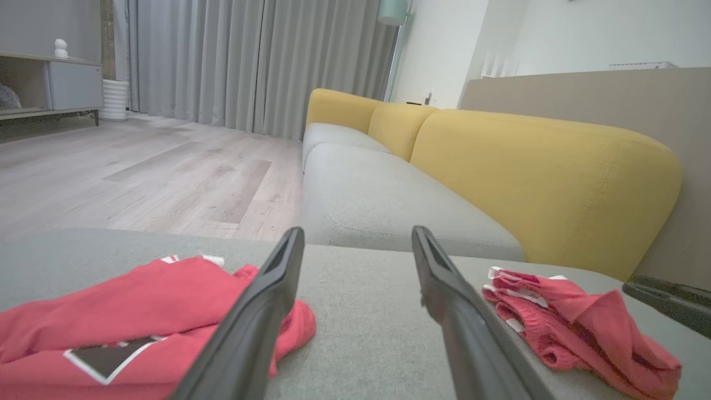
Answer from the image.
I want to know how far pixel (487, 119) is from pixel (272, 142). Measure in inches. 95.3 inches
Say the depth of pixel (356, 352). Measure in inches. 9.1 inches
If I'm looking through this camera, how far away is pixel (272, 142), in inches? 119.2 inches
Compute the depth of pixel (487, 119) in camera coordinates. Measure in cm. 109.2 centimetres
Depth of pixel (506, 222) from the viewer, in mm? 845 millimetres
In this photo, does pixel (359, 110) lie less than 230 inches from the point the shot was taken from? yes
